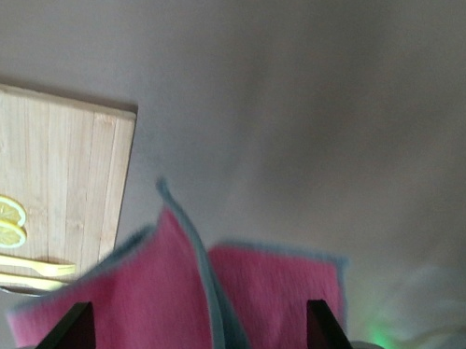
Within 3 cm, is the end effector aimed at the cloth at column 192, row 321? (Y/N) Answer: Y.
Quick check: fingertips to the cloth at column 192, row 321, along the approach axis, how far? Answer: 0.006 m from the fingertips.
